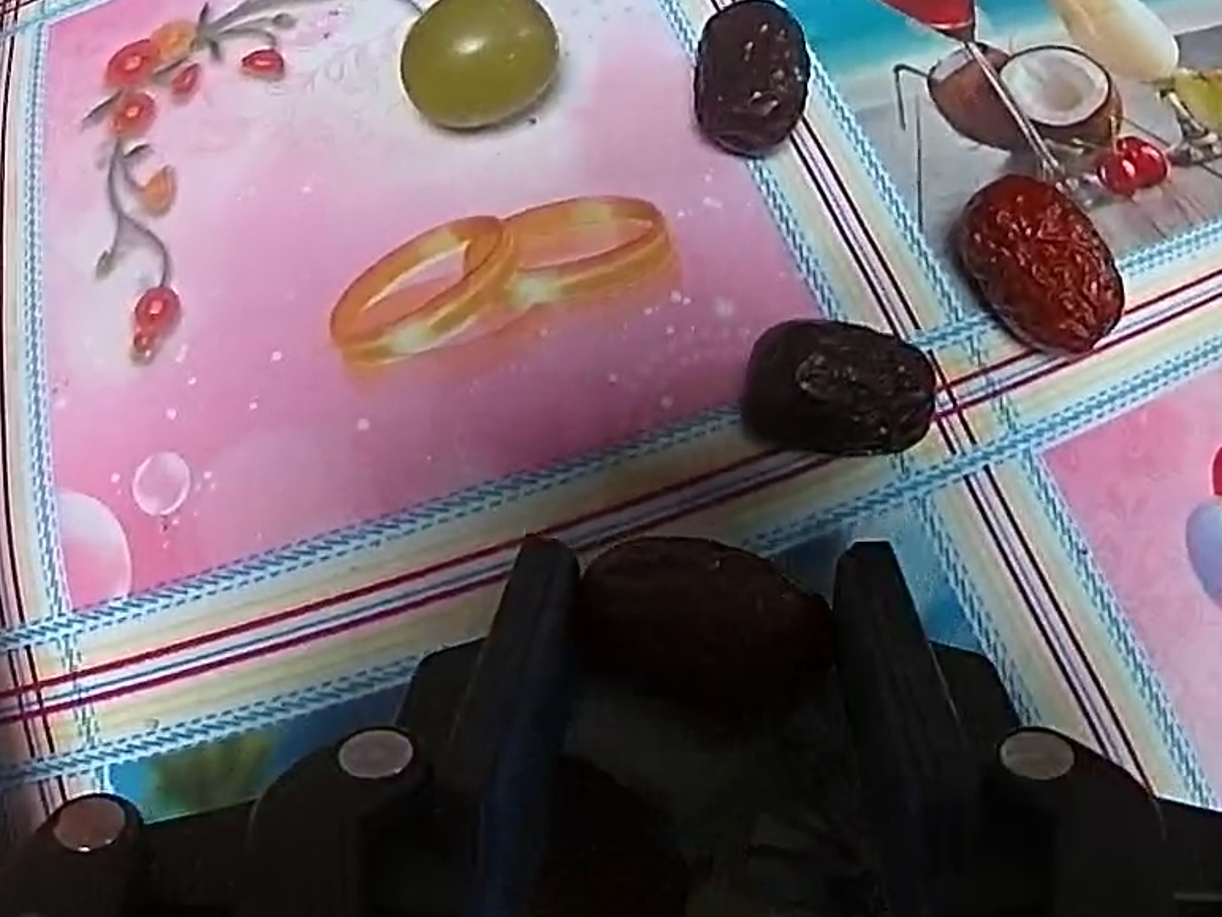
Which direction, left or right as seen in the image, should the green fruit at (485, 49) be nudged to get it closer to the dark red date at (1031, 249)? right
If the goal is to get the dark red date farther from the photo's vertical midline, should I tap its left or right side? left
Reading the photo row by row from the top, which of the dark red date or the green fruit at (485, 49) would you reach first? the green fruit
